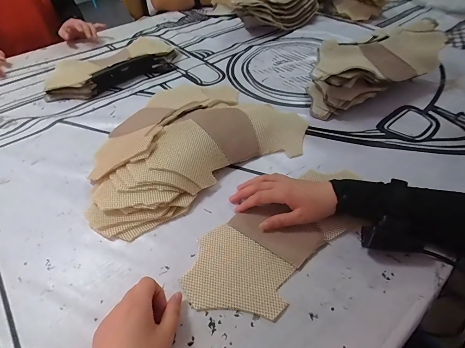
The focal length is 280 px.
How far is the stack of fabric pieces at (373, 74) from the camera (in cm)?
67.8
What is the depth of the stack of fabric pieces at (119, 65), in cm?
76.3
